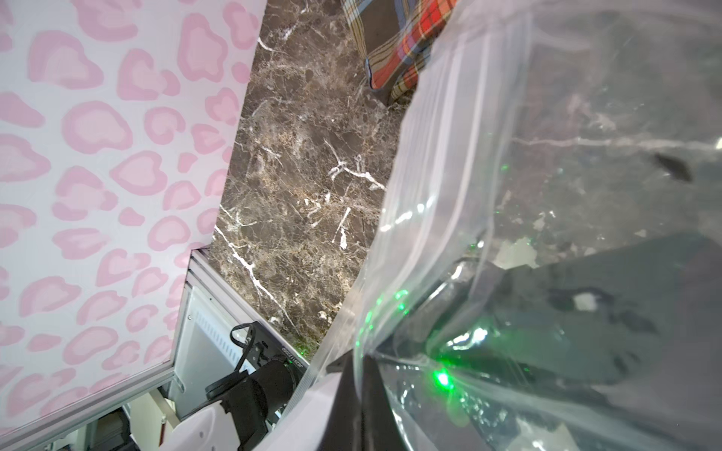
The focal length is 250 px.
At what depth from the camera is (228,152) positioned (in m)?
0.514

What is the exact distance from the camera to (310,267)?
1.279ft

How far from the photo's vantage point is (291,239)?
1.334ft

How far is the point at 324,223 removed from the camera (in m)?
0.373

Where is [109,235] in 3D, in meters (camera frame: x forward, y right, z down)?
(0.418, -0.410, 0.014)

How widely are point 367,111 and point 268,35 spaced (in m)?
0.232

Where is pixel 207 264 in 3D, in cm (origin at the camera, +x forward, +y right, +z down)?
(52.0, -30.9, 7.3)

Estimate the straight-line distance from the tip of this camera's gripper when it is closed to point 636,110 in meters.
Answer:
0.299

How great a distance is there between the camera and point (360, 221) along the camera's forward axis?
0.344 meters

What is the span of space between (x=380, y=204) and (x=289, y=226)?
16.2cm

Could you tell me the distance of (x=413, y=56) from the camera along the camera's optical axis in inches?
10.41

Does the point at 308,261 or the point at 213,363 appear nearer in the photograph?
the point at 308,261

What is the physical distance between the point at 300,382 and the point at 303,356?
0.111 ft

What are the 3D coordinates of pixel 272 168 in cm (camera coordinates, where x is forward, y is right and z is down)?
(42.0, -14.1, -8.9)

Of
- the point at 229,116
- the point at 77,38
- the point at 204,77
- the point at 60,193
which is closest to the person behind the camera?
the point at 77,38

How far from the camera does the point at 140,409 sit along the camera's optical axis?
2.186ft

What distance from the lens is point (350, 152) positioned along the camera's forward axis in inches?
13.63

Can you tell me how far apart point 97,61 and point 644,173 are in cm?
61.0

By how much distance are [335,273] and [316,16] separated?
1.137ft

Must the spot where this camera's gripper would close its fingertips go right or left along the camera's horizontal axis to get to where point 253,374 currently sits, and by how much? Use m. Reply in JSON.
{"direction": "left", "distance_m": 0.148}

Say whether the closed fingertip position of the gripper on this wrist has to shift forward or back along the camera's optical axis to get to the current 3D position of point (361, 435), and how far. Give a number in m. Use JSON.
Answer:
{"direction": "back", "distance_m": 0.030}

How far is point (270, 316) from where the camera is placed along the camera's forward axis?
0.438 metres

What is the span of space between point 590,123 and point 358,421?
0.972 ft

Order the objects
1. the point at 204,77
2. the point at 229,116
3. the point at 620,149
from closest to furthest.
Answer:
the point at 620,149, the point at 204,77, the point at 229,116

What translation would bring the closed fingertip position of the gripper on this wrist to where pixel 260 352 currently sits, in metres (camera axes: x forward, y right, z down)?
(0.331, -0.164, 0.148)

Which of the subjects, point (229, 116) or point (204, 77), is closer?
point (204, 77)
